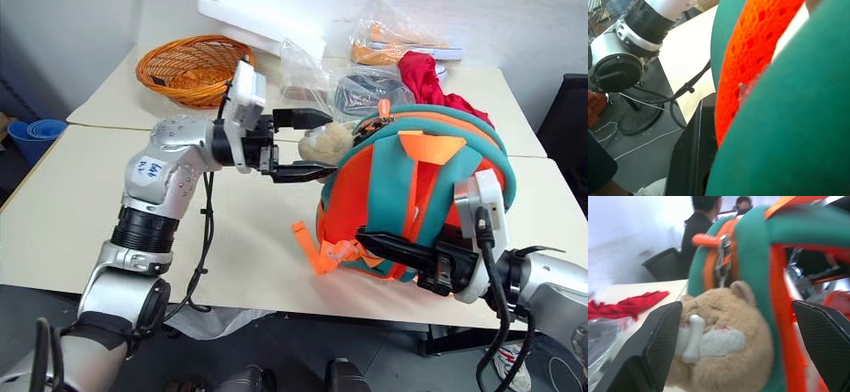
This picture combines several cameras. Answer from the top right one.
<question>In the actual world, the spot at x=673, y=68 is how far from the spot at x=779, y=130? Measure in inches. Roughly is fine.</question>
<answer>Roughly 19 inches</answer>
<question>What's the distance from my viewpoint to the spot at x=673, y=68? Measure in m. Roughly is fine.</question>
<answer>Roughly 0.51 meters</answer>
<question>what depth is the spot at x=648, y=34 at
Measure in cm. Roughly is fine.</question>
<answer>Roughly 27 centimeters</answer>
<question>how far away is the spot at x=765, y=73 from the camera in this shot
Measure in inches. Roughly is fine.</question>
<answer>Roughly 2 inches</answer>
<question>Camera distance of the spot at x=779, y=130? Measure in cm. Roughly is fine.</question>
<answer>Roughly 5 centimeters</answer>
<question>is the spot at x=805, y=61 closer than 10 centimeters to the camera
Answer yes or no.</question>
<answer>Yes</answer>
